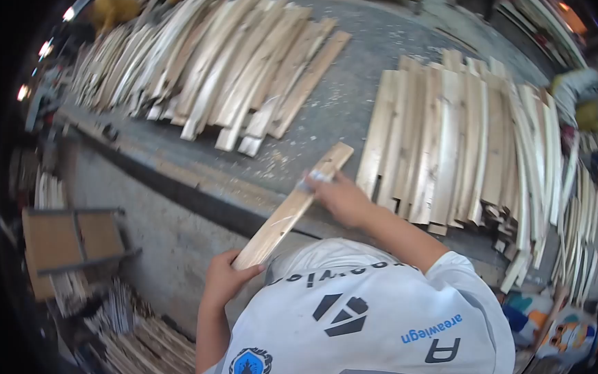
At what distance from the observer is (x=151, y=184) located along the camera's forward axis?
1.47 meters

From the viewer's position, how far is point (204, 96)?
0.48 m

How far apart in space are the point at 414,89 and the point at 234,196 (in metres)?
0.60

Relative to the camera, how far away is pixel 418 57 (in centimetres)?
57.1

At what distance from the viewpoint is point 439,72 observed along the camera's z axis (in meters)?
0.45

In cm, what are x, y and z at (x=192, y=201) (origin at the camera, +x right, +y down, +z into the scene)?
(-79.3, 9.8, 142.2)

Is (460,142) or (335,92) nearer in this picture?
(460,142)

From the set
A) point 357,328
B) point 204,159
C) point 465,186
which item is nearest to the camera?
point 357,328

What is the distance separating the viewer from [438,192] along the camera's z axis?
42.9 centimetres

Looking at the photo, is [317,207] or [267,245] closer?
[267,245]

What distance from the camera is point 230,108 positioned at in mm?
507

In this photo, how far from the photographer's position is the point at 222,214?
4.380 feet

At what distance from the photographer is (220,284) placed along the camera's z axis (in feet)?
1.04

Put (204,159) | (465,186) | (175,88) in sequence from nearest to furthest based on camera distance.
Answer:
(465,186)
(175,88)
(204,159)

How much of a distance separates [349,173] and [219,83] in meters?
0.44

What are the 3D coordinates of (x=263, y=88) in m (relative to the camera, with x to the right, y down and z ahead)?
(-0.103, -0.270, 0.533)

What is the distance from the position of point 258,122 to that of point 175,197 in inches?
50.21

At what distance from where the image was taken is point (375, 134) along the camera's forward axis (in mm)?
537

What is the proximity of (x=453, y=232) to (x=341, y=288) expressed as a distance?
485 millimetres

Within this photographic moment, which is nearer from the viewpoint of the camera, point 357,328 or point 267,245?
point 357,328

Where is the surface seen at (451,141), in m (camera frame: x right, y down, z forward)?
(0.389, -0.124, 0.432)

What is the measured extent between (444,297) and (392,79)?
61.2cm

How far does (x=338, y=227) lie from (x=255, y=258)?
25.0 centimetres
